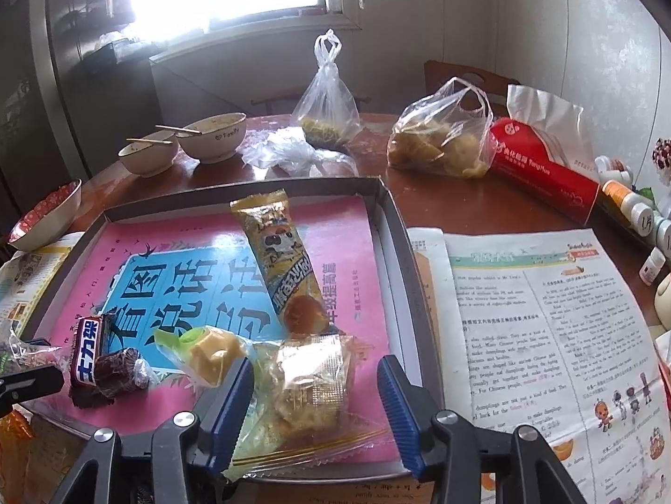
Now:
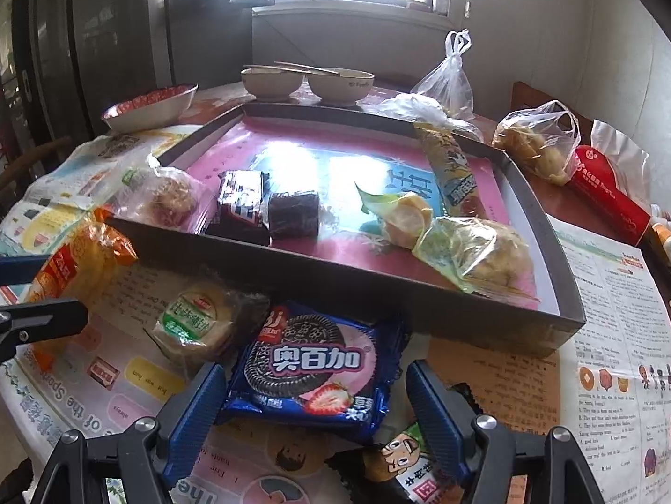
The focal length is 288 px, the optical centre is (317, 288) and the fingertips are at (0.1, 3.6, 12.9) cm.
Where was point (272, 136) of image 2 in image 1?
[133, 241]
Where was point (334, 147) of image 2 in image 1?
[184, 241]
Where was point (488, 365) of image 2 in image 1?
[328, 503]
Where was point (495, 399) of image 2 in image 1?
out of view
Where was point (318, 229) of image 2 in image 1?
[142, 384]
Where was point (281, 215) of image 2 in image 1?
[104, 384]
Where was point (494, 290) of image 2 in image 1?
[291, 459]
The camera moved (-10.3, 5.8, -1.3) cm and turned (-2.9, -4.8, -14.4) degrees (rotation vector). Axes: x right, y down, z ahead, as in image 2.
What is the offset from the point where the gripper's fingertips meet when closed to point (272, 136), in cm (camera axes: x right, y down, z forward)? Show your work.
In image 1: (133, 241)
Lens distortion: too large to triangulate
Estimated depth ≈ 27.1 cm
Right of the camera ≈ -4.7 cm
Down from the camera ≈ -16.0 cm
Offset = (right, down, depth) − fingertips = (-4.7, -16.0, 27.1) − (0.1, 3.6, 12.9) = (-4.8, -19.6, 14.2) cm
Between the fingers? no
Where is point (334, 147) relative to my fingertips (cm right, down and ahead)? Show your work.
In image 1: (184, 241)
Lens distortion: too large to triangulate
Estimated depth ≈ 25.9 cm
Right of the camera ≈ 1.7 cm
Down from the camera ≈ -13.8 cm
Offset = (right, down, depth) − fingertips = (1.7, -13.8, 25.9) − (0.1, 3.6, 12.9) = (1.6, -17.4, 13.0) cm
Between the fingers? no
